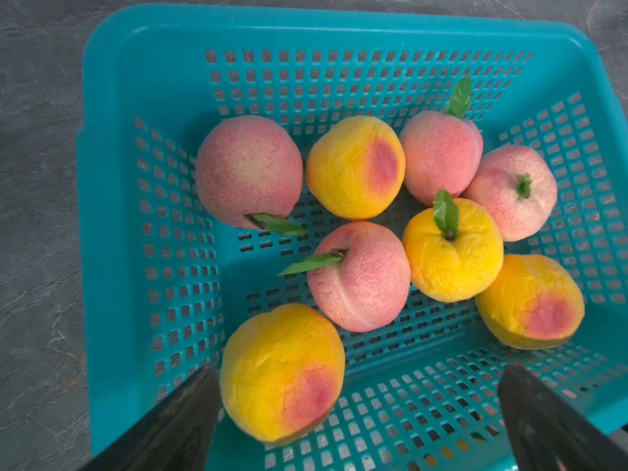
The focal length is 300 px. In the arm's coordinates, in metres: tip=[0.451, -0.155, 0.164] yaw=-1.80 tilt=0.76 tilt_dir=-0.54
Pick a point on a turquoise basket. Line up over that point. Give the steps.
Turquoise basket: at (331, 17)
Going straight down, the gripper lands at: (315, 337)
Gap right in the image ≈ -0.003 m
Gap up in the image ≈ 0.177 m
Image right, in the arm's axes = (cos(yaw), sin(yaw)) = (cos(-1.80), sin(-1.80)) = (-0.227, -0.974)
Image up, in the arm's axes = (-sin(yaw), cos(yaw)) = (0.974, -0.227)
Move = gap right × image right + gap up × image up = -0.003 × (-0.227, -0.974) + 0.177 × (0.974, -0.227) = (0.173, -0.037) m
Goal = tip + move = (0.451, -0.155) + (0.173, -0.037) = (0.624, -0.192) m
Length of the move = √(0.173² + (-0.037)²) = 0.177 m
Lined up to begin with (within 0.02 m)? 0.177 ≥ 0.02, so no
